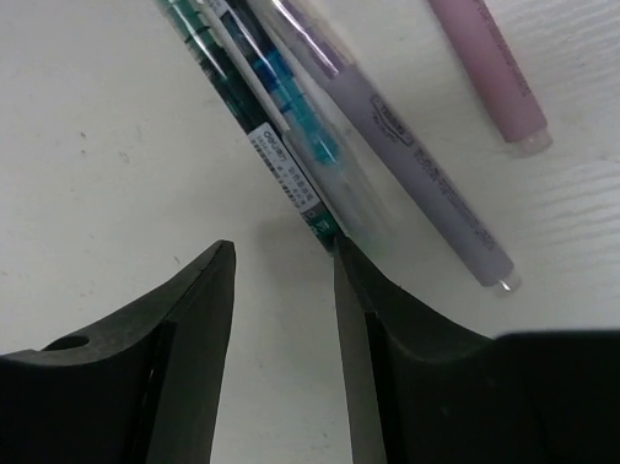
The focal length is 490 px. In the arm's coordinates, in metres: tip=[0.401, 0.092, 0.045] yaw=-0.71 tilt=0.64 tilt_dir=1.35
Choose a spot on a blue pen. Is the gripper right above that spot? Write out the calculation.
Blue pen: pixel (226, 1)
Where the gripper would land: (303, 226)
Gap right in the picture ≈ -0.019 m
Gap up in the picture ≈ 0.072 m
Picture right, in the arm's axes = (cos(yaw), sin(yaw)) = (cos(-0.71), sin(-0.71)) = (0.758, -0.652)
Picture up, in the arm's axes = (-sin(yaw), cos(yaw)) = (0.652, 0.758)
Move = gap right × picture right + gap up × picture up = -0.019 × (0.758, -0.652) + 0.072 × (0.652, 0.758) = (0.033, 0.067) m
New position = tip + move = (0.401, 0.092) + (0.033, 0.067) = (0.434, 0.159) m
Length of the move = √(0.033² + 0.067²) = 0.075 m
Lined up (within 0.02 m)? 0.075 ≥ 0.02, so no
